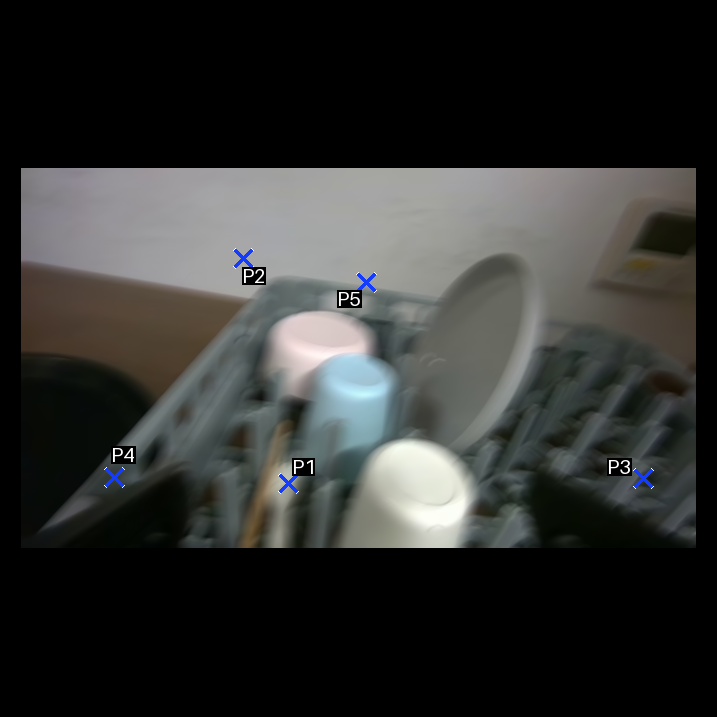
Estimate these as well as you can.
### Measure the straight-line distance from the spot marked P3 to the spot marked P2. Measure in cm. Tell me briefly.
Straight line: 62.8 cm.

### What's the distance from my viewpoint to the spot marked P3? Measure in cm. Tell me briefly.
35.1 cm, roughly.

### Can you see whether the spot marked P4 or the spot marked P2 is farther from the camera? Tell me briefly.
That would be the spot marked P2.

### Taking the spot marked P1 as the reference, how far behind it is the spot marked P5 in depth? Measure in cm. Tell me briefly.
34.6 cm more distance.

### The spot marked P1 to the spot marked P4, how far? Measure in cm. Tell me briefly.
Straight line: 11.2 cm.

